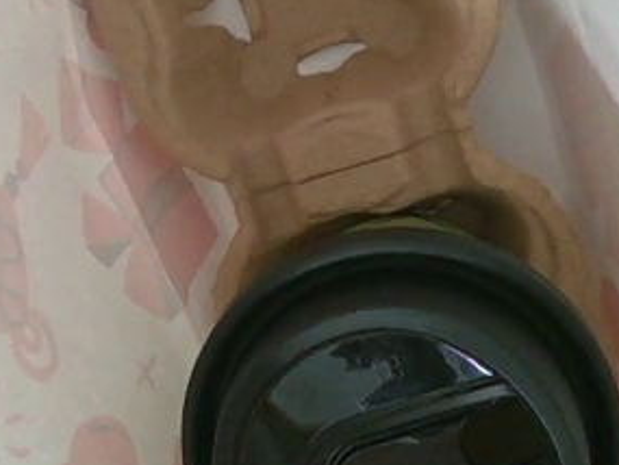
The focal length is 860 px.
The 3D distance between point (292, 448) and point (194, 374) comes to 2.6 centimeters.
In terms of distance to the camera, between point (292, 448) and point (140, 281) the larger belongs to point (140, 281).
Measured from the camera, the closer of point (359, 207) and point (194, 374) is point (194, 374).
